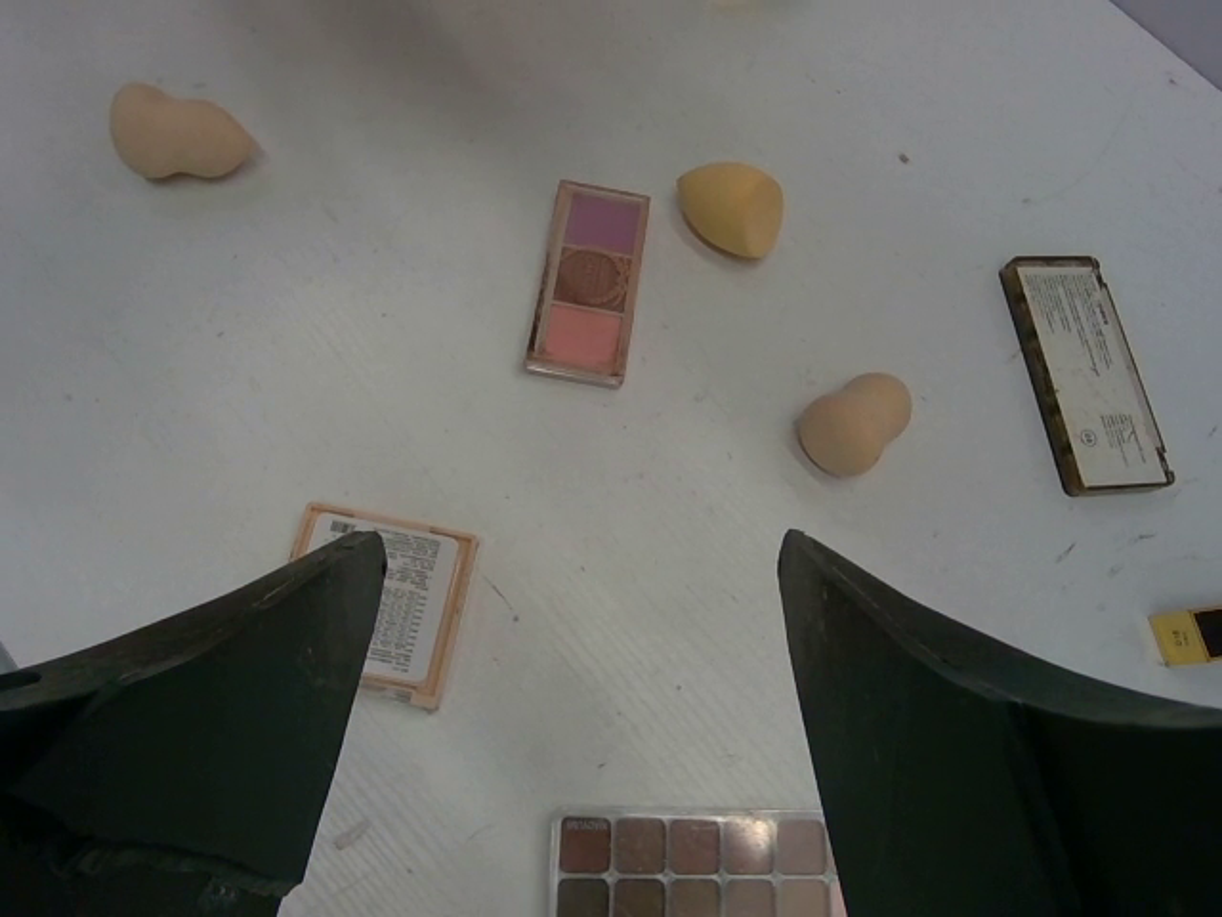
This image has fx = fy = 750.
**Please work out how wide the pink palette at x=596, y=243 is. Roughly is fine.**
roughly 4 cm

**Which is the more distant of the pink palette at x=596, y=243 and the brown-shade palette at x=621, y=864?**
the pink palette

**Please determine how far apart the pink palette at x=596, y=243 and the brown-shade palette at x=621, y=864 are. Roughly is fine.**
roughly 27 cm

